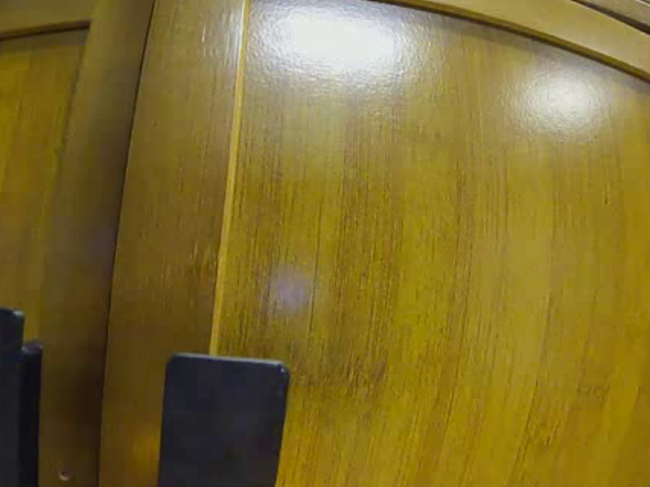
**Is point (302, 271) more than 10in from where the picture was taken?
(A) Yes (B) No**
(B)

**I'd like to know which is nearer the camera: point (442, 215) or point (192, 467).
(A) point (442, 215) (B) point (192, 467)**
(B)

**What depth does the camera see point (563, 172) at?
(A) 3in (B) 7in (C) 4in**
(B)

**Does the gap between the lens and point (471, 428) exceed 5in?
(A) No (B) Yes**
(B)

